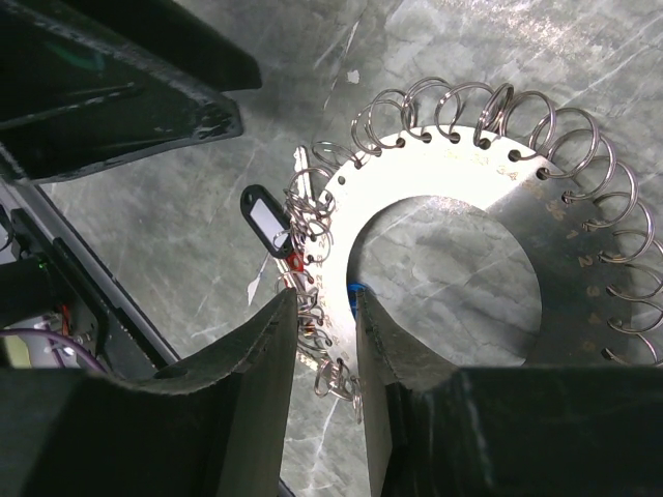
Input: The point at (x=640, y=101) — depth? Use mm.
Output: Roughly 123 mm.
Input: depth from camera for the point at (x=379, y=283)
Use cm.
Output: That's 19.5 cm.
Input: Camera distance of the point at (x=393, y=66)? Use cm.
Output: Depth: 16.6 cm.
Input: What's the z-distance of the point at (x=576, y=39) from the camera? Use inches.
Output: That's 5.1 in.
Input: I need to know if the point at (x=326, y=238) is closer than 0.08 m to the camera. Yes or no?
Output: No
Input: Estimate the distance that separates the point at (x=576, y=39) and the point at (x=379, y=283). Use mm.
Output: That's roughly 121 mm.
